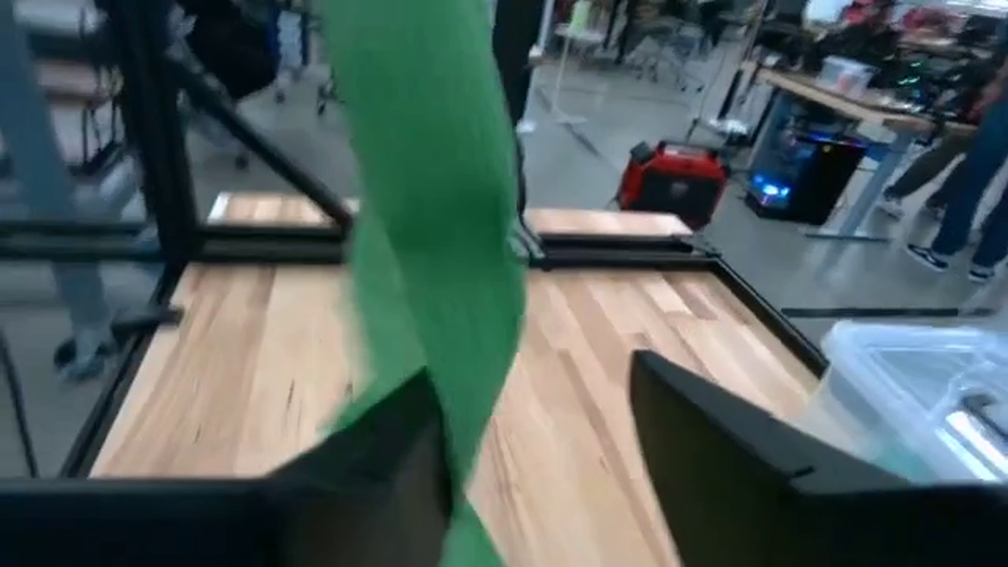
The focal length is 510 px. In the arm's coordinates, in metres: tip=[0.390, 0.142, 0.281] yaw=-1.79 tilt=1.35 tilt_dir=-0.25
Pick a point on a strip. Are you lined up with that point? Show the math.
Strip: pixel (433, 221)
Spot straight below the gripper: below the image
Error right in the image ≈ -0.027 m
Error up in the image ≈ -0.002 m
Image right, in the arm's axes = (cos(yaw), sin(yaw)) = (cos(-1.79), sin(-1.79)) = (-0.217, -0.976)
Image up, in the arm's axes = (-sin(yaw), cos(yaw)) = (0.976, -0.217)
Move = error right · image right + error up · image up = -0.027 · (-0.217, -0.976) + (-0.002) · (0.976, -0.217) = (0.004, 0.027) m
Goal = tip + move = (0.390, 0.142) + (0.004, 0.027) = (0.394, 0.169) m
Distance to move = √(0.004² + 0.027²) = 0.027 m
Lined up (within 0.02 m)? 0.027 ≥ 0.02, so no
